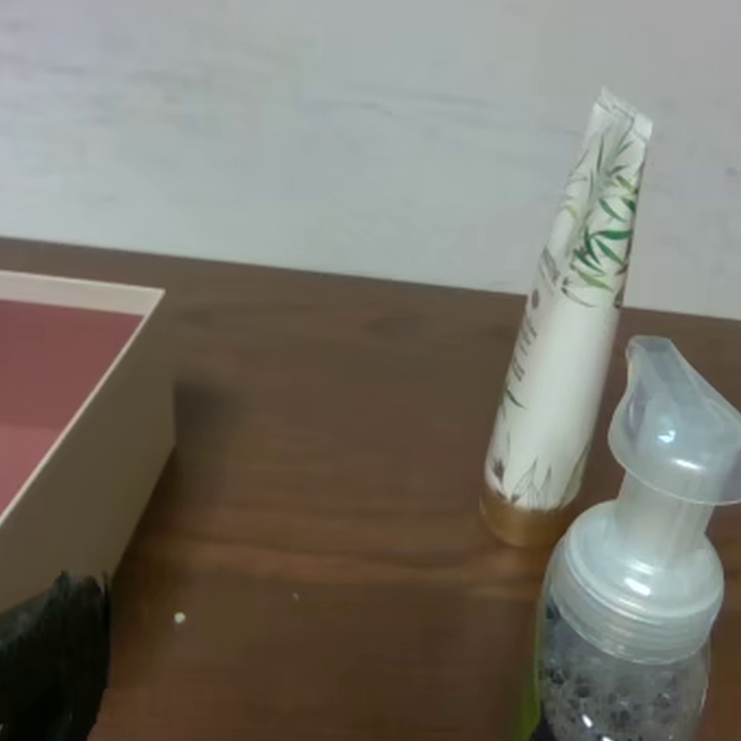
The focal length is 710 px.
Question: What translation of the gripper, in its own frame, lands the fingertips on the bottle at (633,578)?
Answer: 0.042 m right, 0.041 m down, 0.061 m forward

